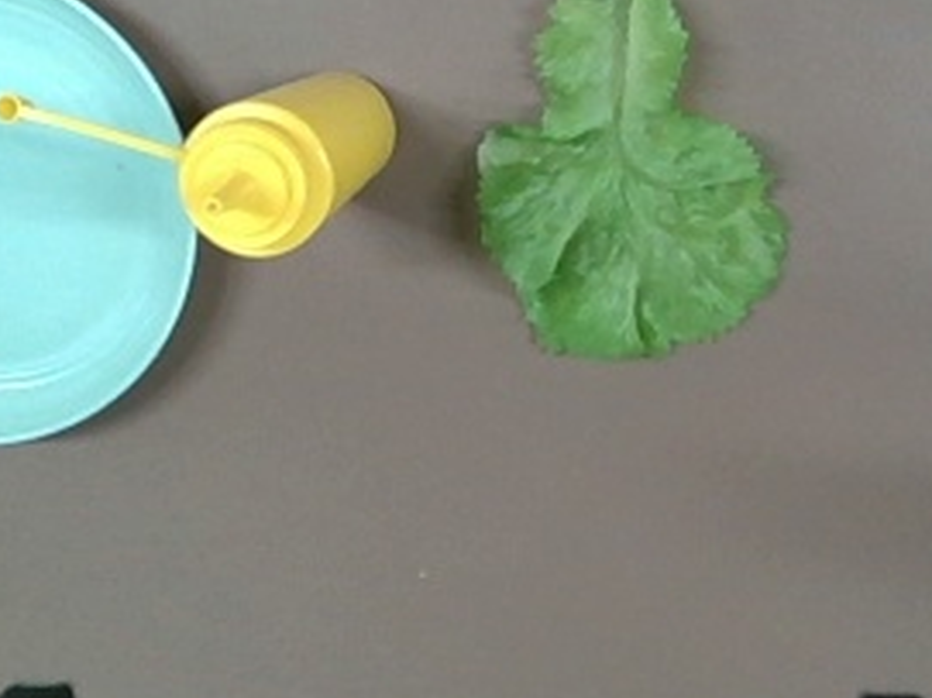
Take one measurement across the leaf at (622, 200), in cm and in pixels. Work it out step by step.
Actual size ≈ 13.8 cm
Edge pixels: (550, 26), (681, 341)
Size in the image = √((681 - 550)² + (341 - 26)²) = 341 px
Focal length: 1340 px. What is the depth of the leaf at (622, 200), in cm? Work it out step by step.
Depth = focal length × actual size / size in the image = 1340 × 13.8 / 341 = 54.2 cm
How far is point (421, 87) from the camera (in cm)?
53.6
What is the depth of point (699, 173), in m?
0.52
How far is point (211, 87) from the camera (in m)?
0.54
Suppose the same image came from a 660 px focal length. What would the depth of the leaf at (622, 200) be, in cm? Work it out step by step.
Depth = focal length × actual size / size in the image = 660 × 13.8 / 341 = 26.7 cm
